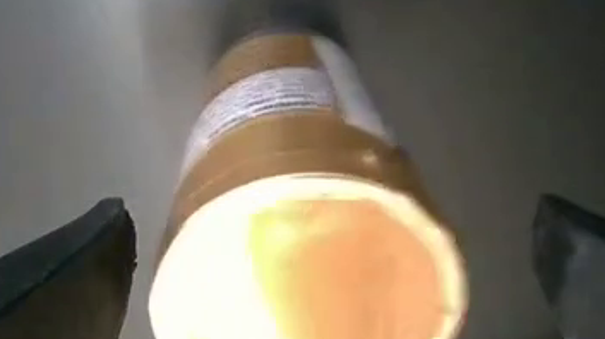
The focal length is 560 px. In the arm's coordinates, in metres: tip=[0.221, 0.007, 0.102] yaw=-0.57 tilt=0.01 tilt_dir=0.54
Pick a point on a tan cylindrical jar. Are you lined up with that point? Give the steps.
Tan cylindrical jar: at (302, 237)
Going straight down, the gripper lands at: (332, 227)
Offset right in the image ~ -0.007 m
Offset up in the image ~ 0.003 m
Image right, in the arm's axes = (cos(yaw), sin(yaw)) = (cos(-0.57), sin(-0.57)) = (0.842, -0.540)
Image up, in the arm's axes = (-sin(yaw), cos(yaw)) = (0.540, 0.842)
Move = offset right * image right + offset up * image up = -0.007 * (0.842, -0.540) + 0.003 * (0.540, 0.842) = (-0.004, 0.006) m
New position = tip + move = (0.221, 0.007) + (-0.004, 0.006) = (0.217, 0.013) m
Distance to move = sqrt((-0.004)**2 + 0.006**2) = 0.007 m
Lined up (within 0.02 m)? 0.007 < 0.02, so yes
